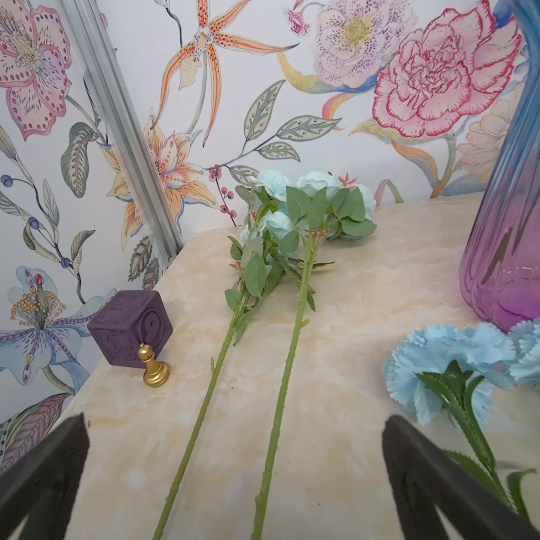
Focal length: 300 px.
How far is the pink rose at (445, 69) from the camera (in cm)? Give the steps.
Physical span ≈ 12.5 cm
Edge pixels: (418, 29), (475, 114)
Span in pixels = √((475 - 418)² + (114 - 29)²) = 102 px
Distance from the camera = focal length × physical span / span in pixels = 300 × 12.5 / 102 = 36.8 cm
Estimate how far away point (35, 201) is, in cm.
35.7
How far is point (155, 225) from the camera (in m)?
0.56
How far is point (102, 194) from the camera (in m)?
0.46
